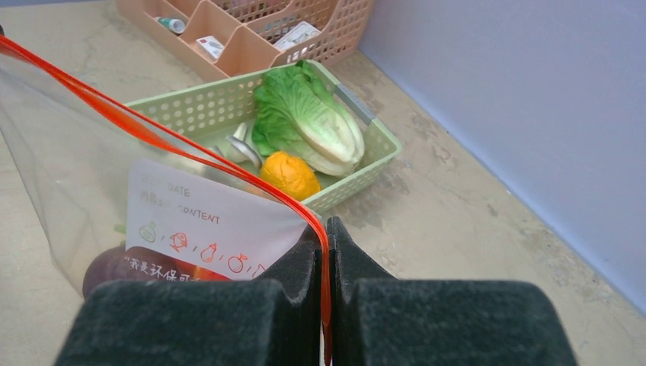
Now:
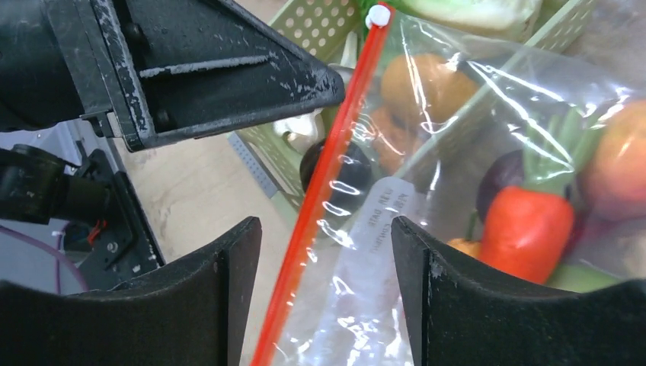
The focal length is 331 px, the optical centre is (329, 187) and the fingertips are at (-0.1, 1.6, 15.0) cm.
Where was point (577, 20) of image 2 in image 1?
[374, 175]
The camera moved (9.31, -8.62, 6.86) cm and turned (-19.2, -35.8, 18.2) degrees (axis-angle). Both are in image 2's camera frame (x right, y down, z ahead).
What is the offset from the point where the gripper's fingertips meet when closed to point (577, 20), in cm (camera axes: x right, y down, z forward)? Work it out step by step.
In image 1: (374, 175)
Lens distortion: small
Corrected for the turn = (374, 175) rotated by (19.2, 35.8, -18.2) degrees = (627, -38)
Disparity in y = -38 - 20 = -58 px
Pixels from centre = -38 - 187 = -225 px
Depth = (focal length × move down - pixels from centre × move ahead) / disparity = (331 × (-8.62) - (-225) × 6.86) / (-58) = (-2853.22 - (-1543.5)) / (-58) = -1309.72 / (-58) = 22.6 cm
Right of the camera ≈ 17.3 cm
Down from the camera ≈ -11.6 cm
From the fingertips = (right, down, depth) - fingertips = (17.3, -11.6, 22.6) - (-0.1, 1.6, 15.0) = (17.4, -13.2, 7.6) cm
Would the fingertips close on that exact spot? no
